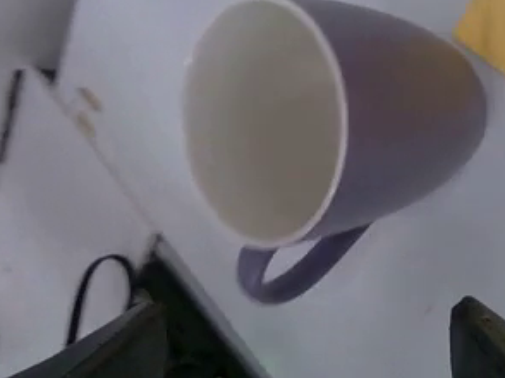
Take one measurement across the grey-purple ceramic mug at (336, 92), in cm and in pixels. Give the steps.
Real size ≈ 10.0 cm
Endpoints: (204, 198), (419, 27)
Apparent size = sqrt((419 - 204)^2 + (198 - 27)^2) = 275 px
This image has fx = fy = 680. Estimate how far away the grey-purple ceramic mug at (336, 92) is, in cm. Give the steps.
Depth = focal length * real size / apparent size = 680 * 10.0 / 275 = 24.7 cm
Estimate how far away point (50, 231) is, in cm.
54.3
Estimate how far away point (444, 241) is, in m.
0.302
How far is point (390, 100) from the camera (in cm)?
21.3
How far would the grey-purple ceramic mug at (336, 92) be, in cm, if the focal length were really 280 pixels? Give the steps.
Depth = focal length * real size / apparent size = 280 * 10.0 / 275 = 10.2 cm
